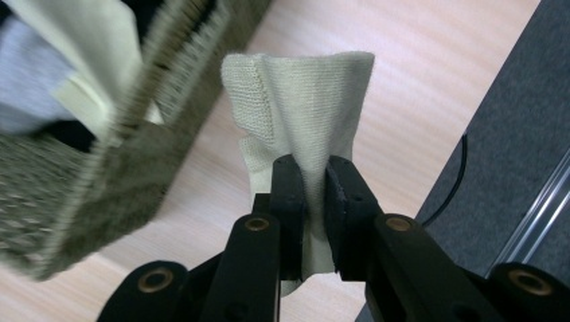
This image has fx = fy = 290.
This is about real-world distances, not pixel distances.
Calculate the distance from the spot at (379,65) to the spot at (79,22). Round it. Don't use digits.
twenty-three centimetres
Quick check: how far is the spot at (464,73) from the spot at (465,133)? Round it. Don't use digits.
seventy-two centimetres
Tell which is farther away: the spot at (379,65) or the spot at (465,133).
the spot at (465,133)
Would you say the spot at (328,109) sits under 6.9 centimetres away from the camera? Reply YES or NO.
NO
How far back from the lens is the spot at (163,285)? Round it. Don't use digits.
six centimetres
